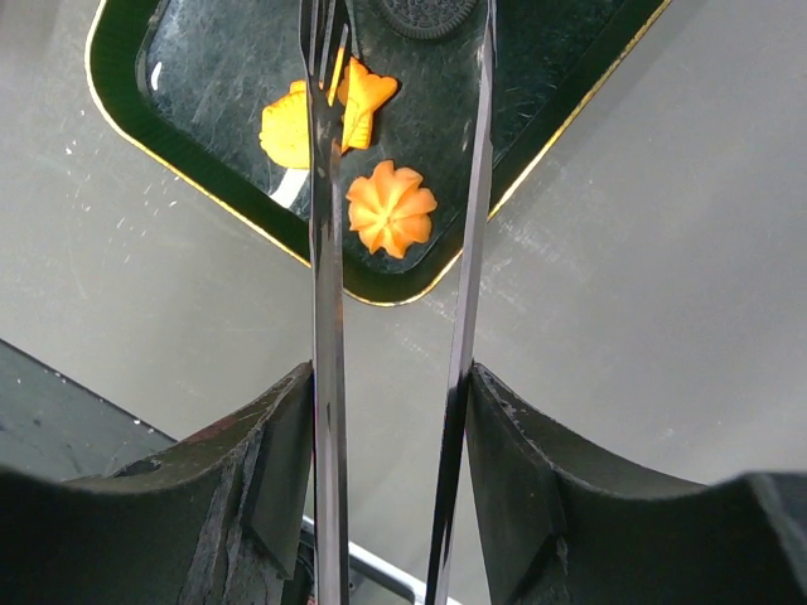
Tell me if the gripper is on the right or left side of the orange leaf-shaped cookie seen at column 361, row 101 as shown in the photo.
right

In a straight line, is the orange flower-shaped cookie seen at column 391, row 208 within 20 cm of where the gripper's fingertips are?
yes

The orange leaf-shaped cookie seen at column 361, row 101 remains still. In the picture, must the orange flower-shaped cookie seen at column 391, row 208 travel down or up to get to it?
up

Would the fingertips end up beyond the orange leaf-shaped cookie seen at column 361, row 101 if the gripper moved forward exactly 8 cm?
no

